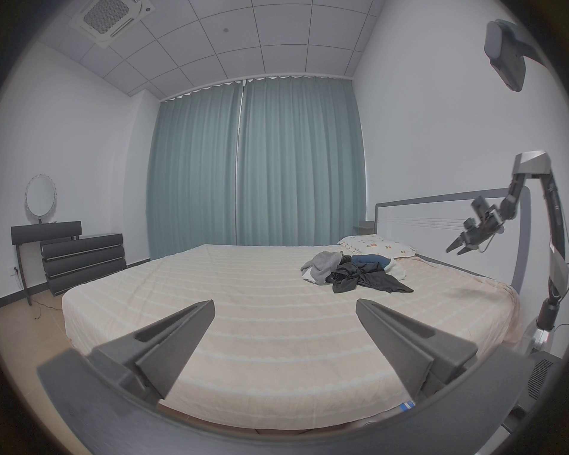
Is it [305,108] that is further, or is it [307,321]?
[305,108]

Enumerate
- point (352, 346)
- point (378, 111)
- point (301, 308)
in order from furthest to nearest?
point (378, 111), point (301, 308), point (352, 346)

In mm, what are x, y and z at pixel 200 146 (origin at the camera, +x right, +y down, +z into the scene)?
(-1199, -1155, 1888)

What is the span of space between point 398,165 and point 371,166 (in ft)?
1.826

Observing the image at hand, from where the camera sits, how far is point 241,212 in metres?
1.929

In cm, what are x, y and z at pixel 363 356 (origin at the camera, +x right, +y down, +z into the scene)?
(18.1, 29.4, 26.3)

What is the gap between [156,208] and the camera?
6.556ft

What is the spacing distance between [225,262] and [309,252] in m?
0.688

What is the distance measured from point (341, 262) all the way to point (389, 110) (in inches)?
62.89

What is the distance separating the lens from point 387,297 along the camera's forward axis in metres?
0.500

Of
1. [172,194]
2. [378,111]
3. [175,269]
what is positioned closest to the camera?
[175,269]

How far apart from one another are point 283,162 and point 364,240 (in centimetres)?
132.3

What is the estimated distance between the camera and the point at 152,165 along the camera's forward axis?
195.7cm

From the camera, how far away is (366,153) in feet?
5.796

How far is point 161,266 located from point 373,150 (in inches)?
92.46

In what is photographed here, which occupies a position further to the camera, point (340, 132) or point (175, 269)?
point (340, 132)

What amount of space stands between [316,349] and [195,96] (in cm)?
329.3

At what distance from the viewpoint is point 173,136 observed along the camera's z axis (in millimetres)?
1901

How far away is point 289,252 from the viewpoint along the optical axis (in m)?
1.361

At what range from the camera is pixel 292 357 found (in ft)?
0.933

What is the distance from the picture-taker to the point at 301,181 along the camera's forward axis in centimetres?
187.7

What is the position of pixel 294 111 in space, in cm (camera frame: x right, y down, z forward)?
(13.5, -159.7, 182.3)

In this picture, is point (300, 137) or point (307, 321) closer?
point (307, 321)
